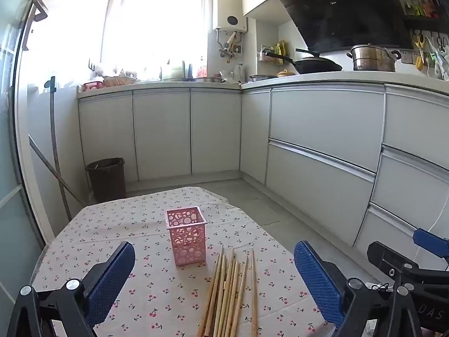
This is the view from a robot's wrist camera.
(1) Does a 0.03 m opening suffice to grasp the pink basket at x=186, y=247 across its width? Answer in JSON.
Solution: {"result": false}
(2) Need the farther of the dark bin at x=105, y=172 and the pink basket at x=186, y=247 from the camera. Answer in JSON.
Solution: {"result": "dark bin"}
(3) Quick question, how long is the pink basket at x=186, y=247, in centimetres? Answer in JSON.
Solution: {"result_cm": 12.0}
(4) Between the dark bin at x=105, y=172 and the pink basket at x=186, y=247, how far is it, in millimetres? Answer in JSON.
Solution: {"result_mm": 863}
